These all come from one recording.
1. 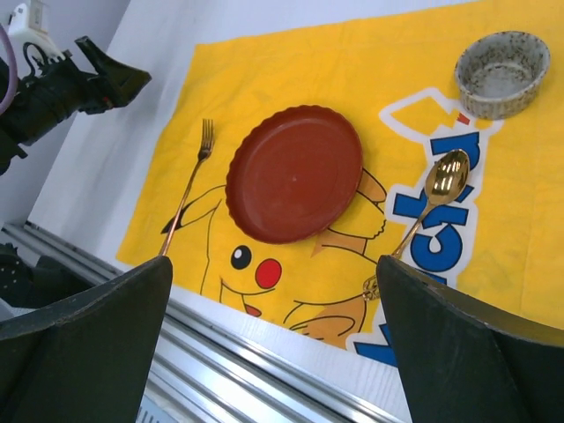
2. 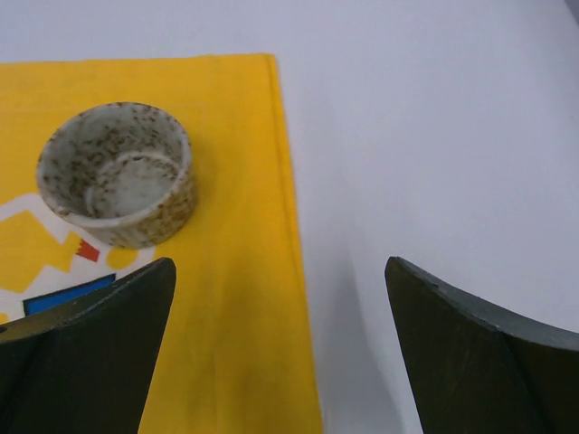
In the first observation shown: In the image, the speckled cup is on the right.
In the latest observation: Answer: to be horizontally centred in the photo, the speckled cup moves right.
